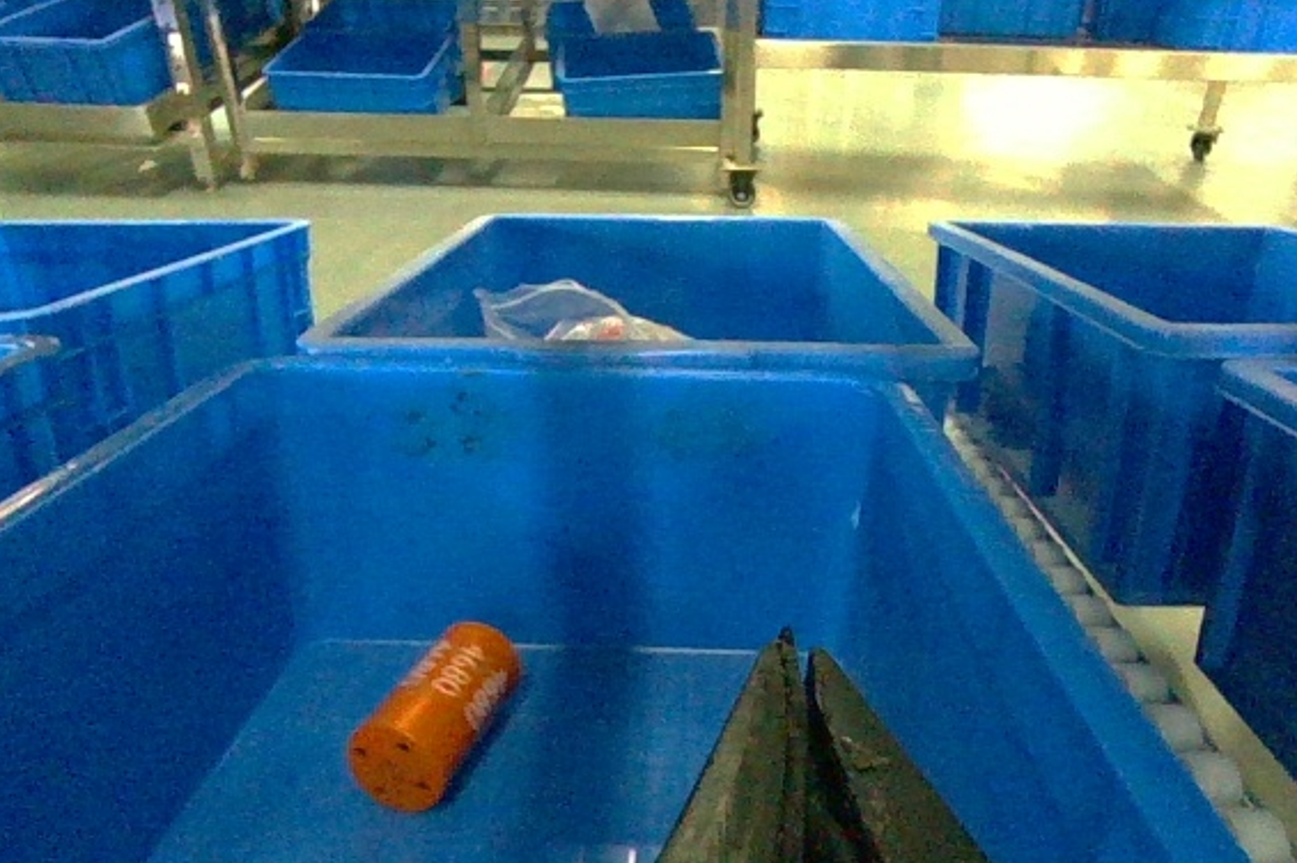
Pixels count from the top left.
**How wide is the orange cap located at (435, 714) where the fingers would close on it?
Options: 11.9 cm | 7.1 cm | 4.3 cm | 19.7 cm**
4.3 cm

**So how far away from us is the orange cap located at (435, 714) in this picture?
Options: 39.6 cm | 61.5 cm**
39.6 cm

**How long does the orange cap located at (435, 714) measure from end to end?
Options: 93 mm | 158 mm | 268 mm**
93 mm

